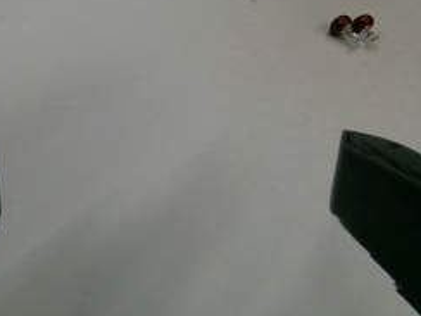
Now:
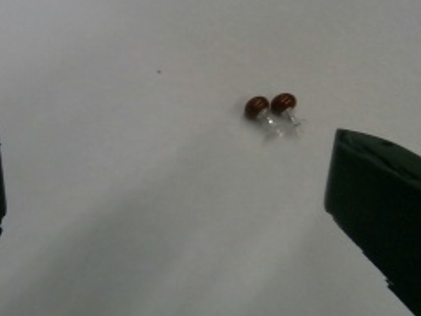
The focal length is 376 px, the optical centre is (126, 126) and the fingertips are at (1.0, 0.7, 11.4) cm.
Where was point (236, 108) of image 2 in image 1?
[321, 26]
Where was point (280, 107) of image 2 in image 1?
[360, 25]
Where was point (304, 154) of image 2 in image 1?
[383, 60]
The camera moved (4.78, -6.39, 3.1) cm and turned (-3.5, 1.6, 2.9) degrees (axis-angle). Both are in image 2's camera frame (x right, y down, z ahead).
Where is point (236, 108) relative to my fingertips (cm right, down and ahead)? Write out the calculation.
In image 1: (321, 26)
Lens distortion: small
Corrected for the turn = (321, 26) rotated by (3.5, -1.6, -2.9) degrees = (306, -7)
Disparity in y = -7 - 108 = -115 px
Pixels from centre = -7 - 126 = -133 px
Depth = (focal length * move down - pixels from centre * move ahead) / disparity = (376 * (-6.39) - (-133) * 3.1) / (-115) = (-2402.64 - (-412.3)) / (-115) = -1990.34 / (-115) = 17.3 cm
Right of the camera = (x - centre x) * depth / focal length = (236 - 126) * 17.3 / 376 = 5.1 cm
Down from the camera = (y - centre y) * depth / focal length = (108 - 126) * 17.3 / 376 = -0.8 cm
Offset = (right, down, depth) - fingertips = (5.1, -0.8, 17.3) - (1.0, 0.7, 11.4) = (4.1, -1.5, 5.9) cm
Between the fingers? no
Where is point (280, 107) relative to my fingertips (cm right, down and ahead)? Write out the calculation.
In image 1: (360, 25)
Lens distortion: small
Corrected for the turn = (360, 25) rotated by (3.5, -1.6, -2.9) degrees = (344, -10)
Disparity in y = -10 - 107 = -117 px
Pixels from centre = -10 - 126 = -136 px
Depth = (focal length * move down - pixels from centre * move ahead) / disparity = (376 * (-6.39) - (-136) * 3.1) / (-117) = (-2402.64 - (-421.6)) / (-117) = -1981.04 / (-117) = 16.9 cm
Right of the camera = (x - centre x) * depth / focal length = (280 - 126) * 16.9 / 376 = 6.9 cm
Down from the camera = (y - centre y) * depth / focal length = (107 - 126) * 16.9 / 376 = -0.9 cm
Offset = (right, down, depth) - fingertips = (6.9, -0.9, 16.9) - (1.0, 0.7, 11.4) = (5.9, -1.6, 5.5) cm
Between the fingers? no
